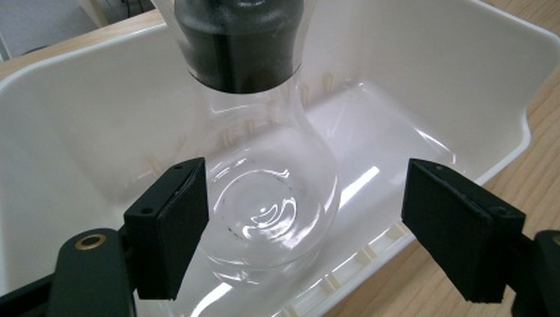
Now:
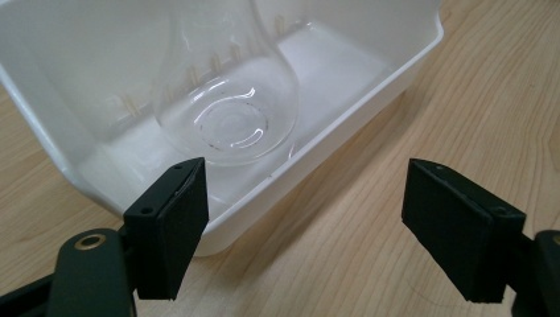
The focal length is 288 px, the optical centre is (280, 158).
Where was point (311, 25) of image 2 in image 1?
[362, 86]
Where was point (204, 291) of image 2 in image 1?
out of view
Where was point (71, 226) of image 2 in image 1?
hidden
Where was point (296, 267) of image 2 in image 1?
out of view
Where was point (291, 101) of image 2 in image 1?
[329, 180]
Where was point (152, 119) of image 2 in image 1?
hidden
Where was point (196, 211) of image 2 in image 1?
on the gripper
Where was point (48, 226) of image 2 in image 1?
hidden
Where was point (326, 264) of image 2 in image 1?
out of view
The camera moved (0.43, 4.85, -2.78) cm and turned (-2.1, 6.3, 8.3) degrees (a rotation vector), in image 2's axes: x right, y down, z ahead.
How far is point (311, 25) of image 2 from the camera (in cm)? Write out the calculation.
Same point in image 1: (362, 86)
Lens distortion: small
Corrected for the turn = (362, 86) rotated by (2.1, -6.3, -8.3) degrees = (318, 68)
Disparity in y = 68 - 25 = 43 px
Pixels from centre = 68 - 158 = -90 px
Depth = (focal length × move down - pixels from centre × move ahead) / disparity = (288 × 4.85 - (-90) × (-2.78)) / 43 = (1396.8 - 250.2) / 43 = 1146.6 / 43 = 26.7 cm
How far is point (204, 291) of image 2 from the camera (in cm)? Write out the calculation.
Same point in image 1: out of view, so can't triangulate
Depth by eye ≈ 15.0 cm
